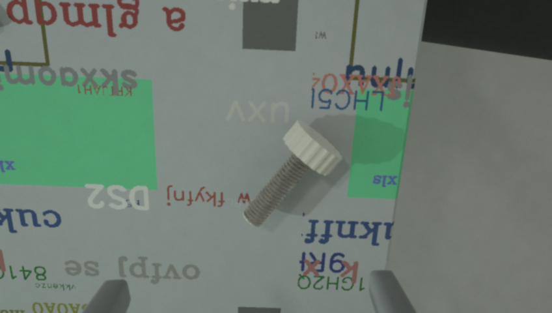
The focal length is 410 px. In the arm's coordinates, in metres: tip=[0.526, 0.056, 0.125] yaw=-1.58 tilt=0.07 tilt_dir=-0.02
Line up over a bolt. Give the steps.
Bolt: at (293, 170)
Spot straight below the gripper: (260, 163)
Gap right in the picture ≈ 0.018 m
Gap up in the picture ≈ 0.002 m
Picture right, in the arm's axes = (cos(yaw), sin(yaw)) = (cos(-1.58), sin(-1.58)) = (-0.009, -1.000)
Picture up, in the arm's axes = (-sin(yaw), cos(yaw)) = (1.000, -0.009)
Move = gap right × picture right + gap up × picture up = 0.018 × (-0.009, -1.000) + 0.002 × (1.000, -0.009) = (0.002, -0.018) m
Goal = tip + move = (0.526, 0.056) + (0.002, -0.018) = (0.528, 0.038) m
Length of the move = √(0.002² + (-0.018)²) = 0.018 m
Lined up already (within 0.02 m)? 0.018 < 0.02, so yes
